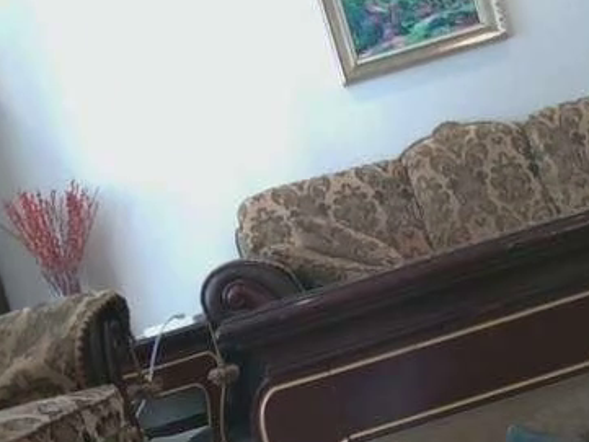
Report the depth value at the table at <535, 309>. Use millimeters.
It's 825 millimeters away.
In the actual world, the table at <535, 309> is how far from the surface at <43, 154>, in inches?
My estimate is 105.2 inches.
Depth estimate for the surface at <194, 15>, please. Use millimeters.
Depth: 3060 millimeters.
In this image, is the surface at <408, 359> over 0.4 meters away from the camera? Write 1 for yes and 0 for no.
1
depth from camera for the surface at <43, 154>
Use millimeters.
The surface at <43, 154> sits about 3026 millimeters away.
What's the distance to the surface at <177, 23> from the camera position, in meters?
3.059 meters, roughly.
